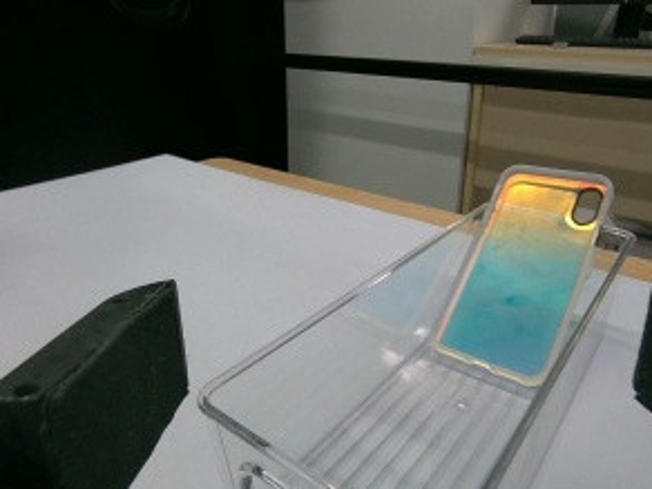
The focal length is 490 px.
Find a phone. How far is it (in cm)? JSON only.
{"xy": [503, 329], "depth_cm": 29.6}
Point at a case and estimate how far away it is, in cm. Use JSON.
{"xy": [387, 440], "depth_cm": 24.0}
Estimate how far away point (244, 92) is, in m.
1.574
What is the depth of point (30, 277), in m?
0.388
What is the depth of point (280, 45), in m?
1.501
